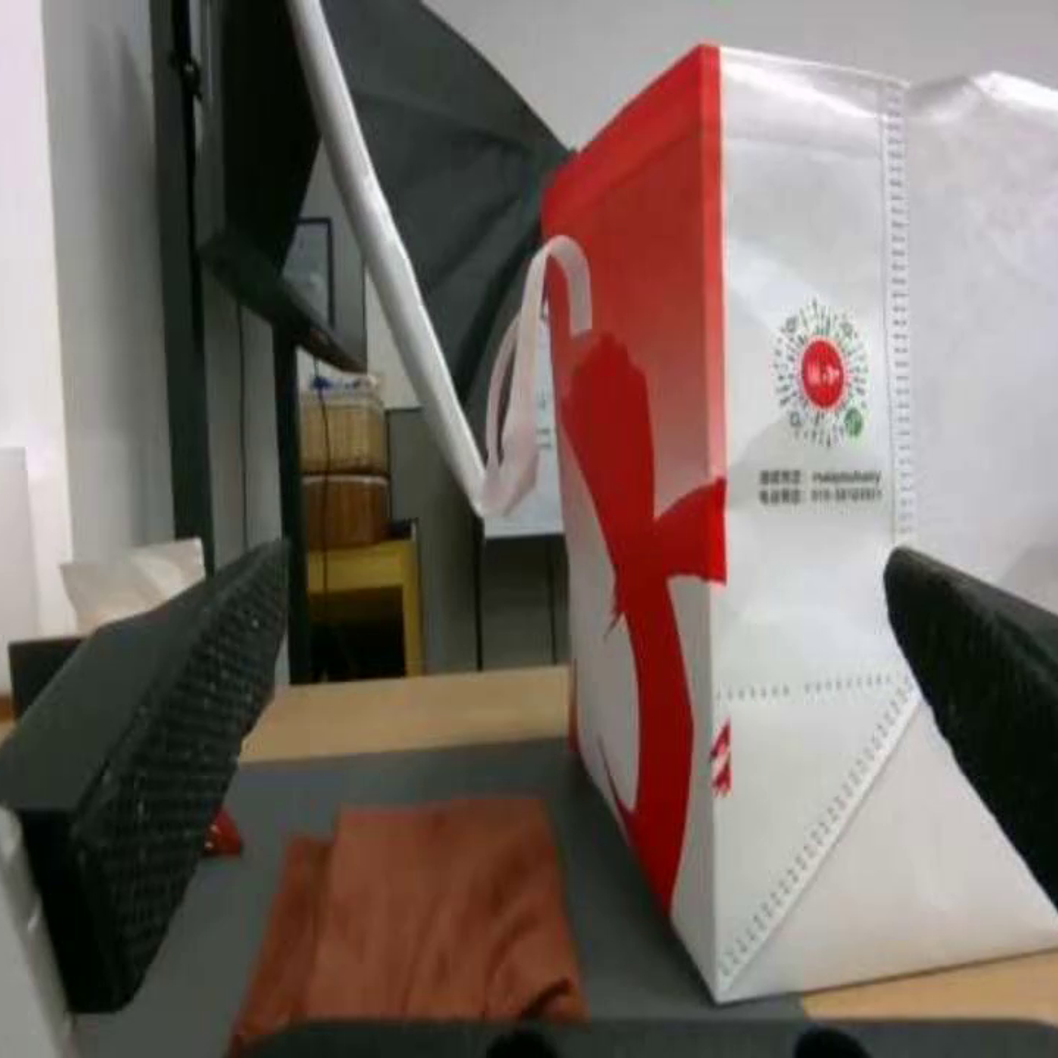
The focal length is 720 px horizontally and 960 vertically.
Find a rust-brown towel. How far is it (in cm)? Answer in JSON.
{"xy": [426, 913], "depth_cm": 34.1}
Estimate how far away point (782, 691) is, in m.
0.298
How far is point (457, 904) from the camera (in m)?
0.344
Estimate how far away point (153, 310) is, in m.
1.029
